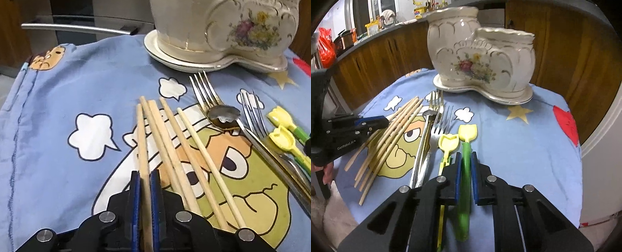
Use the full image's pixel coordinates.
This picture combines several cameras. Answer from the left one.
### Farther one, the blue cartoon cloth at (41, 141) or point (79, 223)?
The blue cartoon cloth at (41, 141).

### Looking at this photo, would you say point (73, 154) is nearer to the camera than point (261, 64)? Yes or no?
Yes.

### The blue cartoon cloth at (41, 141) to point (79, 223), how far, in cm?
7.2 centimetres.

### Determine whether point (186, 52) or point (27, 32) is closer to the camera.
Point (186, 52).

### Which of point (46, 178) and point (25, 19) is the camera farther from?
Point (25, 19).

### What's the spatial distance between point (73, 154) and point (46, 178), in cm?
2.7 centimetres.

